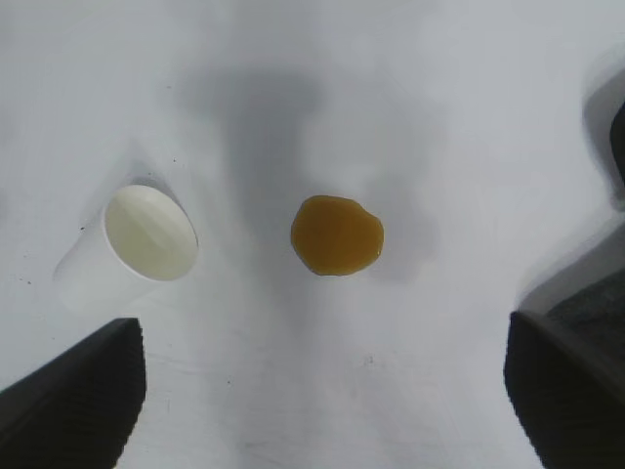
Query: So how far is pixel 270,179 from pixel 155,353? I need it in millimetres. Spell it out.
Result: One hundred forty-seven millimetres.
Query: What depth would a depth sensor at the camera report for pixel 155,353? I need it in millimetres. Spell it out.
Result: Three hundred fifty-four millimetres.
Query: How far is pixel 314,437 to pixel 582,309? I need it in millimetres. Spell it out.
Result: One hundred seventy millimetres.
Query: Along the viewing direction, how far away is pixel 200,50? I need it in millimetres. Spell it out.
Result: Three hundred fifty-seven millimetres.
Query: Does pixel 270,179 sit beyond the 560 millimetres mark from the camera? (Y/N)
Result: N.
